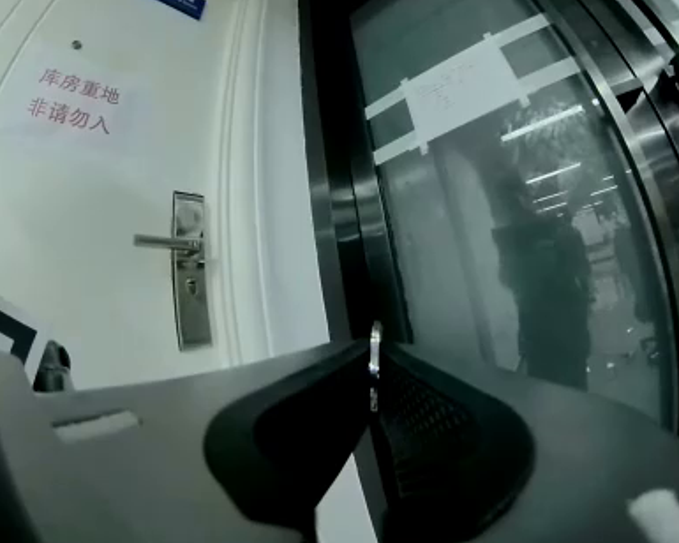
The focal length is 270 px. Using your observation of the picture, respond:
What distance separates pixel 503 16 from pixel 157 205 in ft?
3.356

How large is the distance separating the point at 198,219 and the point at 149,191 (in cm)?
12.2

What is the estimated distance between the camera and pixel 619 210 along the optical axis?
360mm

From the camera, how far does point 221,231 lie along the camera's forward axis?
586mm

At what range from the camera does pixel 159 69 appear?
49.9cm

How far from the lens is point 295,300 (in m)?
0.705

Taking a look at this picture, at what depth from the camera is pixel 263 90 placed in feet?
2.293

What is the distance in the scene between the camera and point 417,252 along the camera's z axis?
2.318 feet

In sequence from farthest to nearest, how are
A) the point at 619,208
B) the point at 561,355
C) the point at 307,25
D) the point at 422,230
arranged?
the point at 307,25 > the point at 422,230 > the point at 561,355 > the point at 619,208

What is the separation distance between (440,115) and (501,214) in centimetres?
33.6

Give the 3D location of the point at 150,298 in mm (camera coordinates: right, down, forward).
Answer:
(-369, 66, 493)

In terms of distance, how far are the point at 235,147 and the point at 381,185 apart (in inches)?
16.98

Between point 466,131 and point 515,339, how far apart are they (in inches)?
21.47

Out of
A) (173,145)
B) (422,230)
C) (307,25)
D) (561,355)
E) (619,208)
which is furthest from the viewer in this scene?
(307,25)

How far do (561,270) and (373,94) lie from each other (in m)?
0.791

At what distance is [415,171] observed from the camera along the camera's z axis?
692 millimetres

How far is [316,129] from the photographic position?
30.68 inches

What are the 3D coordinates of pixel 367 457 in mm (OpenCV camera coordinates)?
(61, 527, 705)

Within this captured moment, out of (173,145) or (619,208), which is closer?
(619,208)

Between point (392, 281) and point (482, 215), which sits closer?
point (482, 215)

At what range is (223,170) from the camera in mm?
599

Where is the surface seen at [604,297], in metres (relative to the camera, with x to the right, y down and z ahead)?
(0.547, 0.087, 0.406)

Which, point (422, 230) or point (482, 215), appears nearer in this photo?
point (482, 215)
